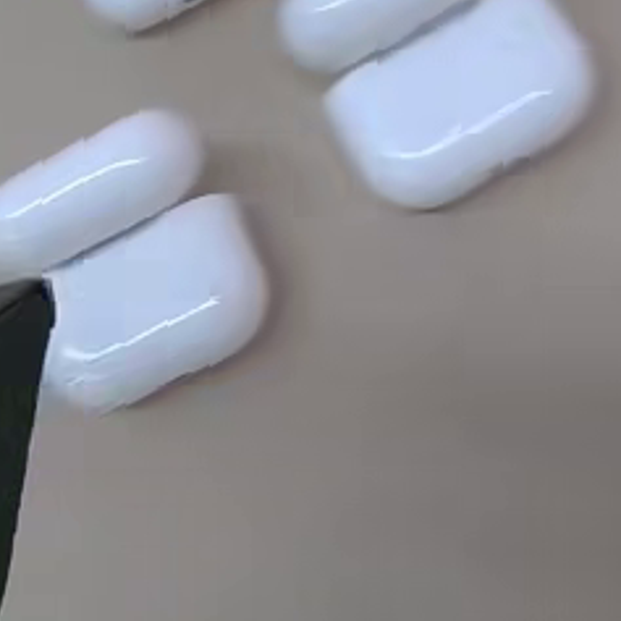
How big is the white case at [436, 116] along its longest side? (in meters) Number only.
0.05
